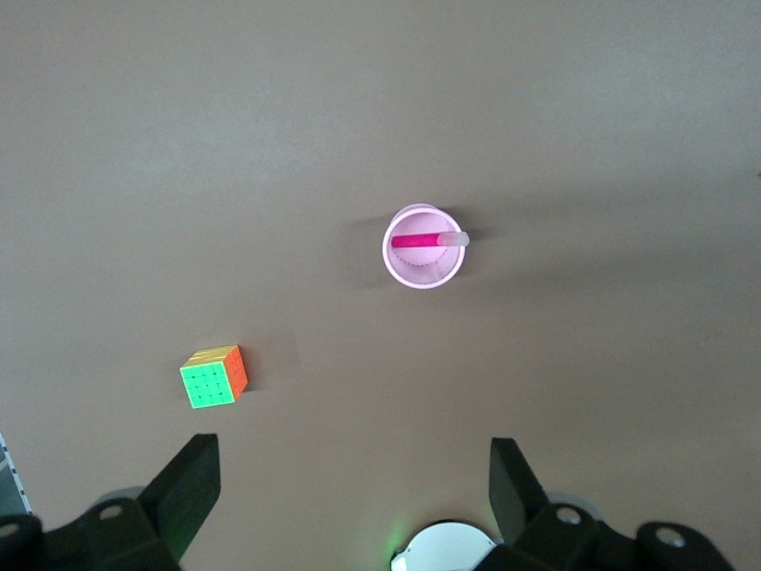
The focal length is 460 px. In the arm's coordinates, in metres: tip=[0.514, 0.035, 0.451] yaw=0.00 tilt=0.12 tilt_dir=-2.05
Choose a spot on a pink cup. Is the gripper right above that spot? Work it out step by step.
Pink cup: pixel (421, 268)
Going straight down, the gripper lands at: (394, 272)
Error right in the image ≈ 0.035 m
Error up in the image ≈ 0.007 m
Image right, in the arm's axes = (cos(yaw), sin(yaw)) = (cos(0.00), sin(0.00)) = (1.000, 0.000)
Image up, in the arm's axes = (-sin(yaw), cos(yaw)) = (0.000, 1.000)
Move = error right * image right + error up * image up = 0.035 * (1.000, 0.000) + 0.007 * (0.000, 1.000) = (0.035, 0.007) m
Goal = tip + move = (0.514, 0.035) + (0.035, 0.007) = (0.549, 0.042) m
Length of the move = sqrt(0.035^2 + 0.007^2) = 0.036 m
Lined up (within 0.02 m)? 0.036 >= 0.02, so no
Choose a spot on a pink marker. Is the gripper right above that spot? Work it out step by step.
Pink marker: pixel (442, 238)
Going straight down, the gripper lands at: (394, 272)
Error right in the image ≈ 0.057 m
Error up in the image ≈ 0.051 m
Image right, in the arm's axes = (cos(yaw), sin(yaw)) = (cos(0.00), sin(0.00)) = (1.000, 0.000)
Image up, in the arm's axes = (-sin(yaw), cos(yaw)) = (0.000, 1.000)
Move = error right * image right + error up * image up = 0.057 * (1.000, 0.000) + 0.051 * (0.000, 1.000) = (0.057, 0.051) m
Goal = tip + move = (0.514, 0.035) + (0.057, 0.051) = (0.571, 0.086) m
Length of the move = sqrt(0.057^2 + 0.051^2) = 0.076 m
Lined up (within 0.02 m)? 0.076 >= 0.02, so no
